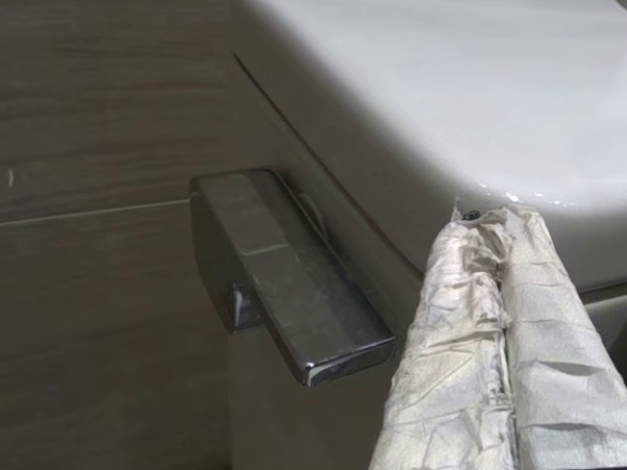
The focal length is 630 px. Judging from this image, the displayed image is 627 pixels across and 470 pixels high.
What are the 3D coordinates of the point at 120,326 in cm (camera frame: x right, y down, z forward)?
(-12.9, 6.3, 45.8)

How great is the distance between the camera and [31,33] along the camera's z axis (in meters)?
0.33

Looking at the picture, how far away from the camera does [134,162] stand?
0.39 metres

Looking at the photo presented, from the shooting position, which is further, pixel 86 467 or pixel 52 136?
pixel 86 467

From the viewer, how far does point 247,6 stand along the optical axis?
0.23 m

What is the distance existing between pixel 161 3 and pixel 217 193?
19.1cm

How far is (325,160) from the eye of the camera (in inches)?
7.21

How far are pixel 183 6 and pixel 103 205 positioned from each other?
0.13m

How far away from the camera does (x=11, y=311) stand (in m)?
0.41

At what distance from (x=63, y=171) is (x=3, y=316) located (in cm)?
10.4

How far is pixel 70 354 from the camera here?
45.4 centimetres

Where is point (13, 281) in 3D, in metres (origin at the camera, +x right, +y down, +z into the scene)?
(-0.173, 0.028, 0.404)

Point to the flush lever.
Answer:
(284,285)

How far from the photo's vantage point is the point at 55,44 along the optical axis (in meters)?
0.34

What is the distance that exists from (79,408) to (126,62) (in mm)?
260

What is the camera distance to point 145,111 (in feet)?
1.24
